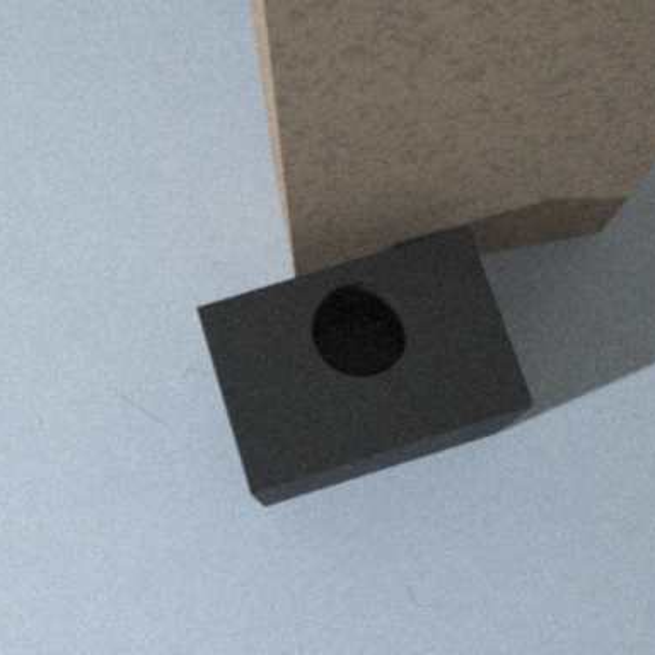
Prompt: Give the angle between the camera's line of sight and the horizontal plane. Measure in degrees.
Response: Around 76 degrees

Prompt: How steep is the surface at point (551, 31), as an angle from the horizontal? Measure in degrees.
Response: Around 90 degrees

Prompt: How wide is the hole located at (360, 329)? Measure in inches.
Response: Around 1 inch

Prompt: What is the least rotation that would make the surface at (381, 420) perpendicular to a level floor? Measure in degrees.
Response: Around 90 degrees

